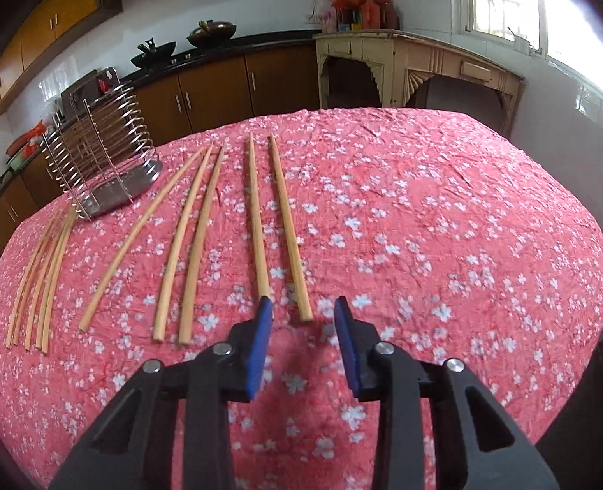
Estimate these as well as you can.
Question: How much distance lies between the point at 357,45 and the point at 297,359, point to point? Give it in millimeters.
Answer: The distance is about 948 mm.

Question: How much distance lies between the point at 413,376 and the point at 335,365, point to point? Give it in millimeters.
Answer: The distance is about 59 mm.

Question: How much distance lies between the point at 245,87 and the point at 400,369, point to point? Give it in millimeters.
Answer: The distance is about 1426 mm.

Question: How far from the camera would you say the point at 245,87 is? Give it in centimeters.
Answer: About 110.3 cm.

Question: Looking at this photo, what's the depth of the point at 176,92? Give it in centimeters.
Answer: It's roughly 98.3 cm from the lens.

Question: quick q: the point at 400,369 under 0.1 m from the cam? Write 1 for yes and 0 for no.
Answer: 1

